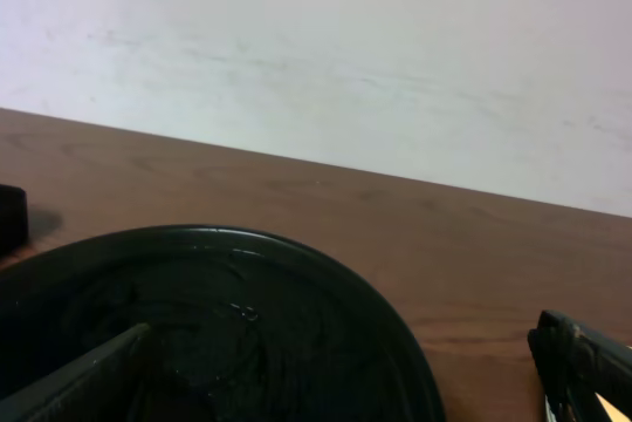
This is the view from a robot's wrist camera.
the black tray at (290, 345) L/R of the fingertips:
left
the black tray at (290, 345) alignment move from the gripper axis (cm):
left: 4 and down: 15
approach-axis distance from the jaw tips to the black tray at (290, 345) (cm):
16
